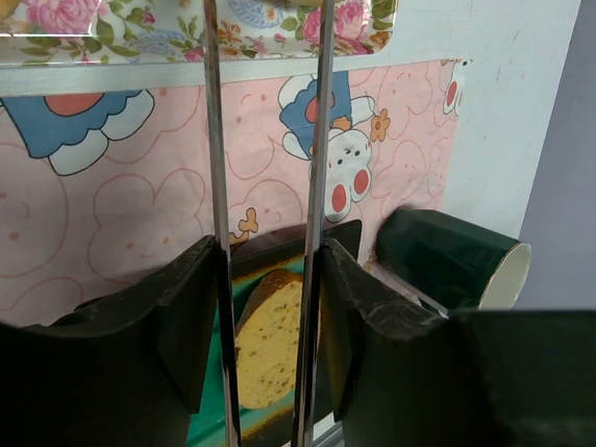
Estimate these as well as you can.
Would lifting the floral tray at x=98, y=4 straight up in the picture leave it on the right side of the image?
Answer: no
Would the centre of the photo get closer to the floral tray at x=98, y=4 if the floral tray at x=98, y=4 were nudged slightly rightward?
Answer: yes
